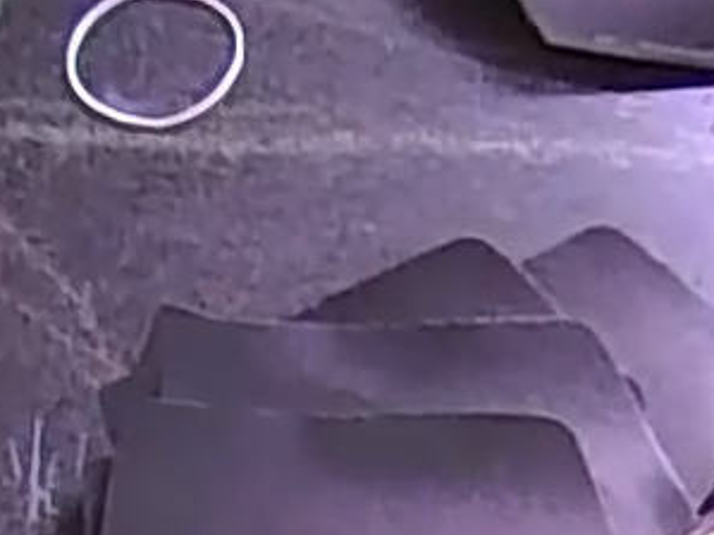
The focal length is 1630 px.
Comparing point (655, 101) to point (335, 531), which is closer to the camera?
point (335, 531)

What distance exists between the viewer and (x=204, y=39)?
19.18 inches

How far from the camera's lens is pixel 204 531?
361 mm

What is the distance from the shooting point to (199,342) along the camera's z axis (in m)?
0.397

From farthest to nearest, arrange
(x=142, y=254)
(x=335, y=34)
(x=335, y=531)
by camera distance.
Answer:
(x=335, y=34), (x=142, y=254), (x=335, y=531)

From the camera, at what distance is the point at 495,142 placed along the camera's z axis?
1.511 feet

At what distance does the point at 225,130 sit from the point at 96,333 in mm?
79

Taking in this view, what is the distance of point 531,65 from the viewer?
1.564ft

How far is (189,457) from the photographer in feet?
1.218

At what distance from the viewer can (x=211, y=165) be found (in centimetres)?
45.6

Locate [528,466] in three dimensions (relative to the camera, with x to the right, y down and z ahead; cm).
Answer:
(3.9, 4.5, 37.4)

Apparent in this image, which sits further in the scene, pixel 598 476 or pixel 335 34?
pixel 335 34

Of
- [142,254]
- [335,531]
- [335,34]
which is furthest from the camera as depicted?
[335,34]

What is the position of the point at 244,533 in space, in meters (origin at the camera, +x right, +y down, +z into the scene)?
(-0.025, 0.059, 0.360)

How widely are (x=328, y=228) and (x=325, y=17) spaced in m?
0.085

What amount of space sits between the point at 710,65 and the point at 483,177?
0.078 m

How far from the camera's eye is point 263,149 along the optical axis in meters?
0.461

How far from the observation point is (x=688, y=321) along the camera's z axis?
1.319ft

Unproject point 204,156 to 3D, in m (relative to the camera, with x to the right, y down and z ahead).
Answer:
(-0.043, -0.031, 0.457)

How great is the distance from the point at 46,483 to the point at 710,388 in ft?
0.523

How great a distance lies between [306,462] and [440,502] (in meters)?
0.031

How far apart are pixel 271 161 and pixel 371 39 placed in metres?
0.057

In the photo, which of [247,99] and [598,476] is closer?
[598,476]
